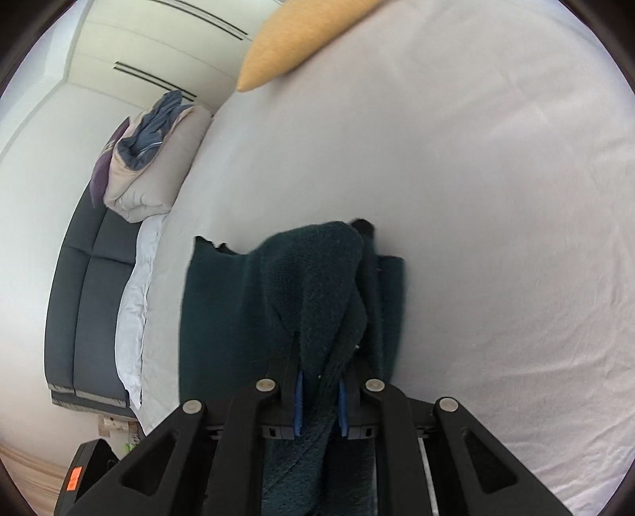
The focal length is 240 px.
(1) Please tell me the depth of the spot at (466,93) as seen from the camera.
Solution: 0.130 meters
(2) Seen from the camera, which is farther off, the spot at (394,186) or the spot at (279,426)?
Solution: the spot at (394,186)
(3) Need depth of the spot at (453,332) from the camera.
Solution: 0.110 meters
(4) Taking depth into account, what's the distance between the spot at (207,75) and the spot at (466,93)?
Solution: 2.491 meters
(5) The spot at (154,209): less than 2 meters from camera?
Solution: yes
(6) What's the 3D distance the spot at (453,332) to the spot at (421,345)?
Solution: 0.020 meters
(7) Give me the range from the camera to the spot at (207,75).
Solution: 1.553 meters
